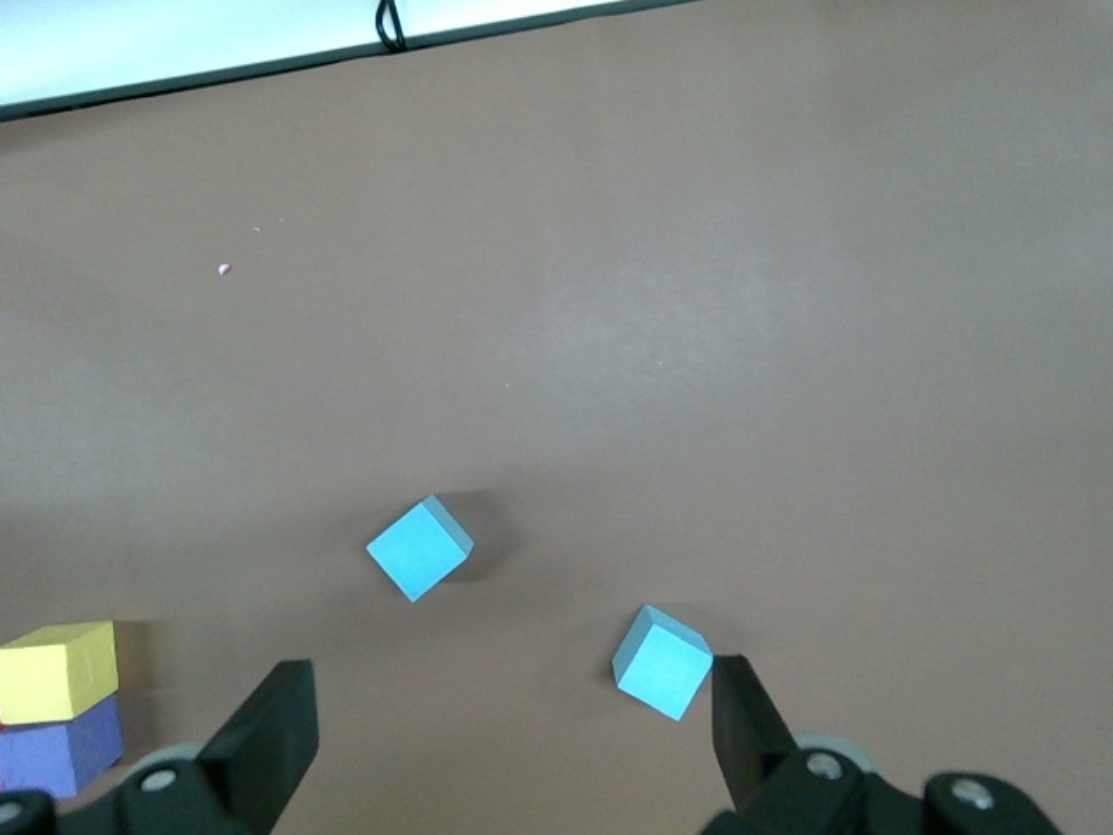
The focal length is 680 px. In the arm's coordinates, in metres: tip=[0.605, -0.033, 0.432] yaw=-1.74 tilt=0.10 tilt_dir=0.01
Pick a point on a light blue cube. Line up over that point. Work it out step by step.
Light blue cube: pixel (663, 660)
Going straight down, the gripper lands at: (553, 478)
Offset right in the picture ~ 0.089 m
Offset up in the picture ~ -0.144 m
Picture right, in the arm's axes = (cos(yaw), sin(yaw)) = (cos(-1.74), sin(-1.74)) = (-0.168, -0.986)
Picture up, in the arm's axes = (-sin(yaw), cos(yaw)) = (0.986, -0.168)
Move = offset right * picture right + offset up * picture up = 0.089 * (-0.168, -0.986) + (-0.144) * (0.986, -0.168) = (-0.157, -0.064) m
Target = tip + move = (0.605, -0.033) + (-0.157, -0.064) = (0.448, -0.097) m
Distance to move = sqrt((-0.157)**2 + (-0.064)**2) = 0.170 m
Lined up already (within 0.02 m)? 0.170 >= 0.02, so no
